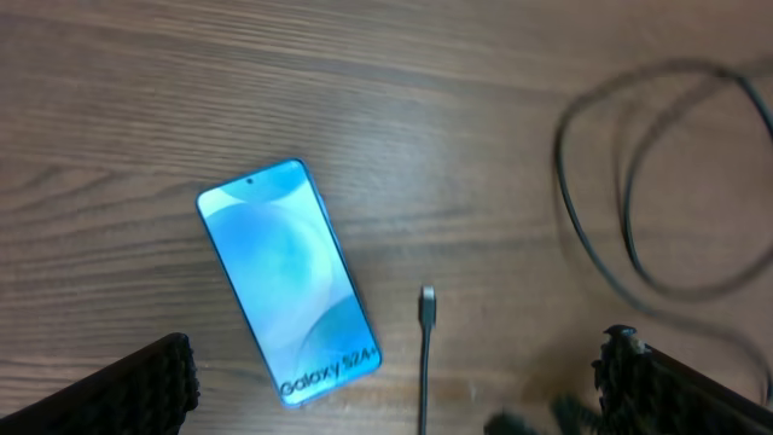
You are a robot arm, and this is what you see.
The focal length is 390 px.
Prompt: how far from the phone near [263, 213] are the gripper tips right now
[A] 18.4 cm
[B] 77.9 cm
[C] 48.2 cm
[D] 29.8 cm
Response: A

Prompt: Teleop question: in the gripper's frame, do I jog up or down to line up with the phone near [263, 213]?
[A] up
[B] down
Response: B

